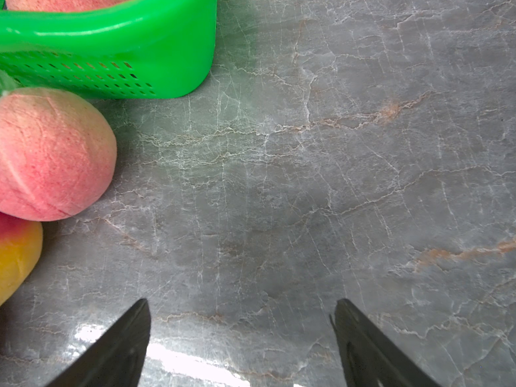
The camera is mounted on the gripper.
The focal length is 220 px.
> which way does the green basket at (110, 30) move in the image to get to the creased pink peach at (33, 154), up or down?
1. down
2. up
1
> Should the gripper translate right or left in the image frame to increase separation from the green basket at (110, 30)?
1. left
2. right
2
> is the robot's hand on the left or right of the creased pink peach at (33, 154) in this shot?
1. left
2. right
2
